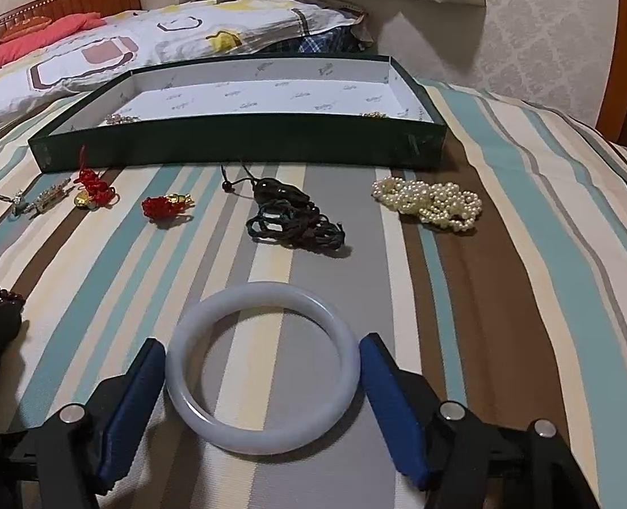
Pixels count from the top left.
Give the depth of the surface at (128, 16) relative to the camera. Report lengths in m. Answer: The camera is 1.688 meters from the surface at (128, 16).
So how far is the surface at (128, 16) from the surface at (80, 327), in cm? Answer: Best guess: 252.1 centimeters.
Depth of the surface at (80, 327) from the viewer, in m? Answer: Looks like 0.131 meters.
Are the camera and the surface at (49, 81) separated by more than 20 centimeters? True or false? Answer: true
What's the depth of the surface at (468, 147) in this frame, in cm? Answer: That's 26.1 centimeters.
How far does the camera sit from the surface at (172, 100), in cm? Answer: I'd estimate 34.2 centimeters.
